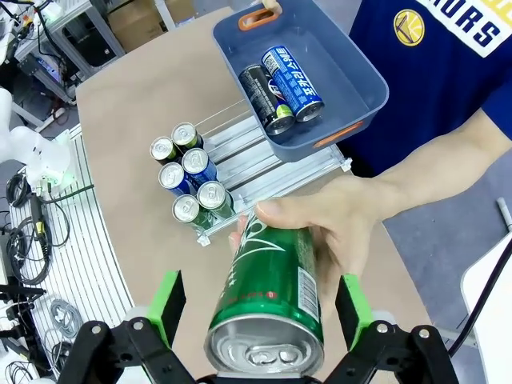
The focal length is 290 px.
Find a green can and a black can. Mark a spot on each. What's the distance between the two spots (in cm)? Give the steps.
Green can: pixel (187, 211), depth ~ 50.8 cm
Black can: pixel (276, 116), depth ~ 41.4 cm
Offset across the image ~ 21.0 cm
Depth offset = 50.8 - 41.4 = 9.4 cm
Straight-line distance = sqrt(offset across the image**2 + depth offset**2) = sqrt(21.0**2 + 9.4**2) = 23.0 cm
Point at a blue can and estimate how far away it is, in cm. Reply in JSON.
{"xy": [305, 102], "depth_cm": 40.8}
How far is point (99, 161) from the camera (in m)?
0.72
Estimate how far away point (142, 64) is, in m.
0.79
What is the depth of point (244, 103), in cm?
71.2
